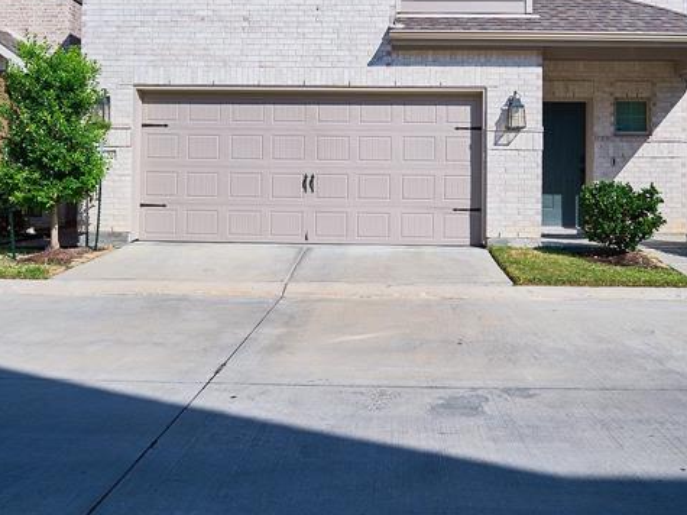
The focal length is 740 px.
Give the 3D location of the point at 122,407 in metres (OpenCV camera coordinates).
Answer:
(-1.37, 0.91, 4.78)

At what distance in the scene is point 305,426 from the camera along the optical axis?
4434 mm

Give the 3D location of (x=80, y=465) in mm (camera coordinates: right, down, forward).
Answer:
(-1307, 1018, 3882)

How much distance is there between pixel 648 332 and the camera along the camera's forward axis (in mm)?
6817

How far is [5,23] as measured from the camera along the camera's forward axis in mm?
16517

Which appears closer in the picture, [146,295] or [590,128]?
[146,295]

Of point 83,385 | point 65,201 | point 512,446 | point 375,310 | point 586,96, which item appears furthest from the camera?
point 586,96

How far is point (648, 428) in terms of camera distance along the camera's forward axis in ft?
14.2

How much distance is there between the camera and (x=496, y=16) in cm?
1153

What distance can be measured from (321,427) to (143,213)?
8.28 meters

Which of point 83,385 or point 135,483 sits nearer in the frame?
point 135,483

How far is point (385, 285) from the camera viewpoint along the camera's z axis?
8872 millimetres

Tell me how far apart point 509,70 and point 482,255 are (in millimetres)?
2982

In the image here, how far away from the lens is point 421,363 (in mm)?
5824

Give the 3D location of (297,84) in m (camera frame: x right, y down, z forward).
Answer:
(-0.71, -2.72, 11.39)

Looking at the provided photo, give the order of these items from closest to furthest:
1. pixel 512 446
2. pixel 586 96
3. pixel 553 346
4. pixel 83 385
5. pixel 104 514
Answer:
pixel 104 514
pixel 512 446
pixel 83 385
pixel 553 346
pixel 586 96

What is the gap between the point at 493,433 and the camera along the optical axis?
14.1 ft

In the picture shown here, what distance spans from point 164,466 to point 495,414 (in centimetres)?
197

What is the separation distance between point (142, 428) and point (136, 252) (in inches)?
275

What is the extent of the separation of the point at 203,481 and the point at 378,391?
169cm

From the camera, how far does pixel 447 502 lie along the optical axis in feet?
11.3

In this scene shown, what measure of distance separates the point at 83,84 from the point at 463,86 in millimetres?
5696
